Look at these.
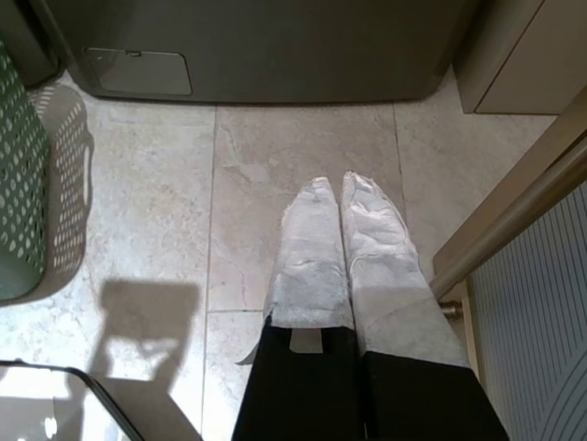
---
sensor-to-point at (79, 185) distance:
87.1 centimetres
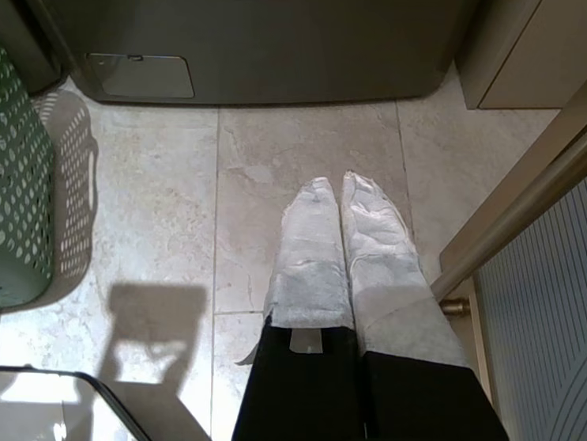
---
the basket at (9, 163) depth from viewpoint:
66.5 centimetres
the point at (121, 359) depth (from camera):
77.2 centimetres
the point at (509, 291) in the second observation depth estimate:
61.7 centimetres
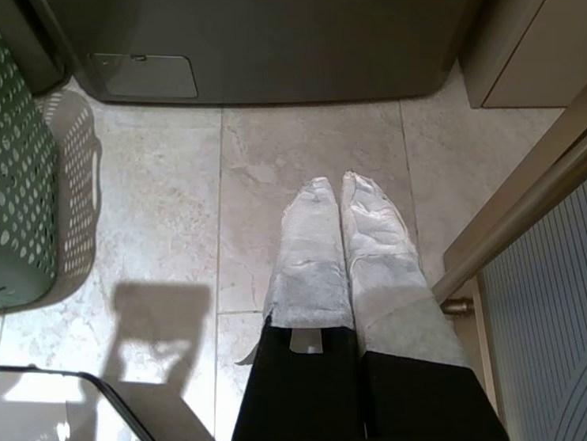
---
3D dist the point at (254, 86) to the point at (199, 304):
38.0 centimetres
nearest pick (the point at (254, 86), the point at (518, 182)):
the point at (518, 182)
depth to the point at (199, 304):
80.7 centimetres
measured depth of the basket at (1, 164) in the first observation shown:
64.6 centimetres
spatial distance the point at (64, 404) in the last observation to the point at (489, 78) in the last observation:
79.8 centimetres
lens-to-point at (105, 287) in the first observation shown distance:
80.9 centimetres
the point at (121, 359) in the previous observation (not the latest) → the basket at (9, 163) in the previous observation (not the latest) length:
32.4 centimetres
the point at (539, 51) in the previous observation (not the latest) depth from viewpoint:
79.5 centimetres
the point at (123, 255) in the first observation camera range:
82.9 centimetres
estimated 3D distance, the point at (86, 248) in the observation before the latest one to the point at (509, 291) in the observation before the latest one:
64.3 centimetres
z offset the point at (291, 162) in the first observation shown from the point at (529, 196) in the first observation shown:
50.4 centimetres
